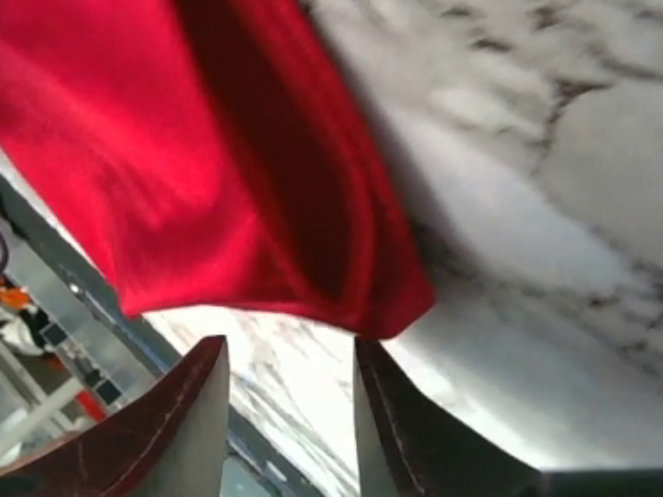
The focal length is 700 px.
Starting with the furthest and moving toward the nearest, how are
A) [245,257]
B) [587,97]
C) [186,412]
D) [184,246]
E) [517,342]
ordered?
1. [184,246]
2. [245,257]
3. [517,342]
4. [186,412]
5. [587,97]

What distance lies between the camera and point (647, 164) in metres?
0.079

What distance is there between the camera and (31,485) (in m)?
0.072

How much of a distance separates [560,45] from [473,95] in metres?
0.016

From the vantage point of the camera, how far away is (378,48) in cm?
10.0

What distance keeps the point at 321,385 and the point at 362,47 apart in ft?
0.495

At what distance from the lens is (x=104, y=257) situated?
28.2 cm

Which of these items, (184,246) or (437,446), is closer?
(437,446)

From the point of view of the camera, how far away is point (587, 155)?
0.085 meters

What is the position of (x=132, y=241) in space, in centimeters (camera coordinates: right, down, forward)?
(-6.6, -0.2, 23.0)

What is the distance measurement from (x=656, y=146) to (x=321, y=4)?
5.1cm

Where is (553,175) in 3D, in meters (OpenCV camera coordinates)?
(0.029, -0.009, 0.091)

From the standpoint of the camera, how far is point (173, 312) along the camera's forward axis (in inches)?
13.15

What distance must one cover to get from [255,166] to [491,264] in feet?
0.150

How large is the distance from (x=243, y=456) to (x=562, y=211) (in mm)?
405

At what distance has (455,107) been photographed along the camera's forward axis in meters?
0.096

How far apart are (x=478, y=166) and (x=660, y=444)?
0.182ft

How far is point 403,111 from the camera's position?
4.12 inches

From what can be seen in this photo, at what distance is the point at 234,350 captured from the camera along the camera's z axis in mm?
293

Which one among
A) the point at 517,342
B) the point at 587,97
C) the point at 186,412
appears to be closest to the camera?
the point at 587,97

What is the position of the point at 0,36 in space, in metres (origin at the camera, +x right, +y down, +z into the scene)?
(-0.097, -0.062, 0.203)

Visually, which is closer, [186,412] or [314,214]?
[186,412]

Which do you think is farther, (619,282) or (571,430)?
(571,430)
